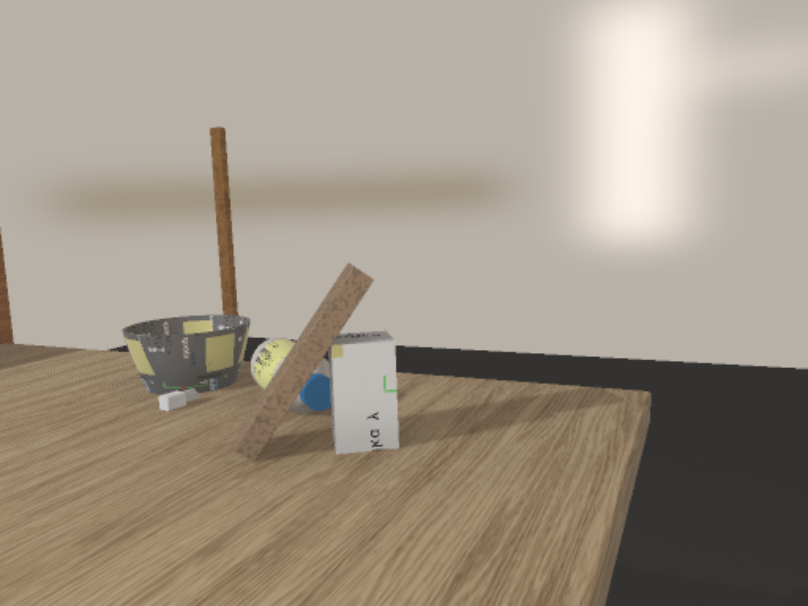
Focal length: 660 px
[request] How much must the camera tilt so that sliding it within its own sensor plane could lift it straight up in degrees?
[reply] 8
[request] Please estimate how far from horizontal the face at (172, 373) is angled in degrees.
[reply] 73
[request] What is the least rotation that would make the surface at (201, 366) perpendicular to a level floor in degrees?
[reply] 16
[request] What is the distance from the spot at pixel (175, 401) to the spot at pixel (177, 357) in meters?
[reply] 0.053
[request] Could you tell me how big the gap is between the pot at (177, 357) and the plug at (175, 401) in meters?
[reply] 0.020
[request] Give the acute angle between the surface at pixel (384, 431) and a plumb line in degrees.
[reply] 0
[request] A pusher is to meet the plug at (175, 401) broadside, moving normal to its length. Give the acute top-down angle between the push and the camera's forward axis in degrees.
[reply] 57
